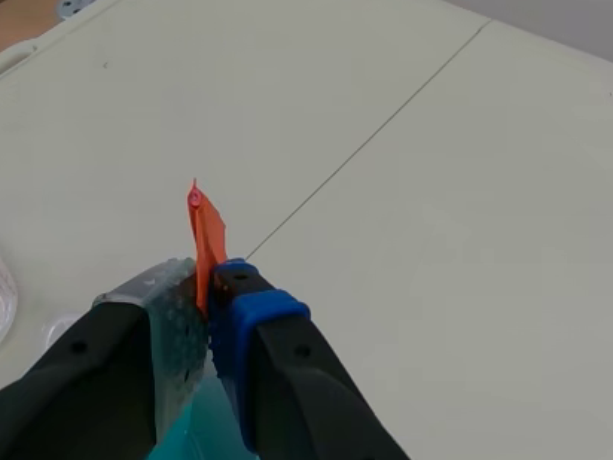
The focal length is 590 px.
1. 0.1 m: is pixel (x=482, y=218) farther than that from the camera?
Yes.
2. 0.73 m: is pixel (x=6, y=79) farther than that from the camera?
No.
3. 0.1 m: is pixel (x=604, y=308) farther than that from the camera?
Yes.
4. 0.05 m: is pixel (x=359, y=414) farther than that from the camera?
Yes.
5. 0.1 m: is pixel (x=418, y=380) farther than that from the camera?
Yes.
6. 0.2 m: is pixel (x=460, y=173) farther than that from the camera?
Yes.
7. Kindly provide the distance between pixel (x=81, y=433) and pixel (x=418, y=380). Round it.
Around 0.23 m.
